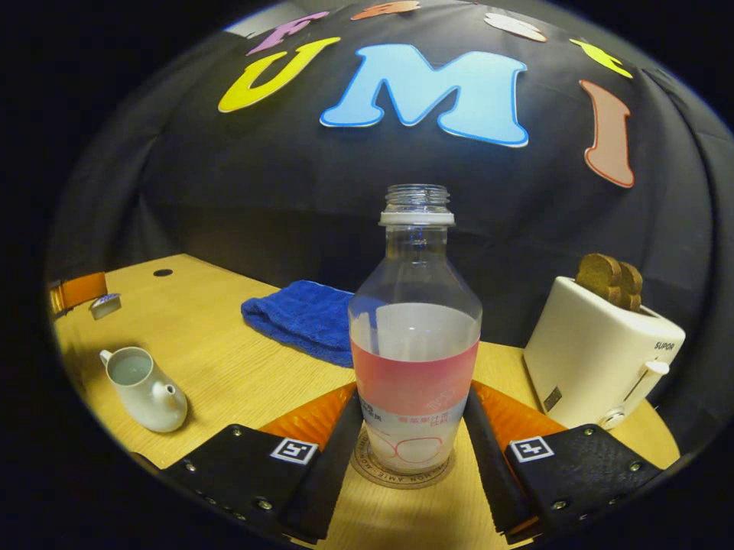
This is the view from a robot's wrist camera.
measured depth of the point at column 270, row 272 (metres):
0.485
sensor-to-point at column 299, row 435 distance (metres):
0.077
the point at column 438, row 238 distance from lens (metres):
0.088
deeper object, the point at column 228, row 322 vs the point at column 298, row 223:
point at column 298, row 223
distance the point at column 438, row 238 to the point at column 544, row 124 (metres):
0.417
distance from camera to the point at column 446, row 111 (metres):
0.295
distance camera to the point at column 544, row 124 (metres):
0.251
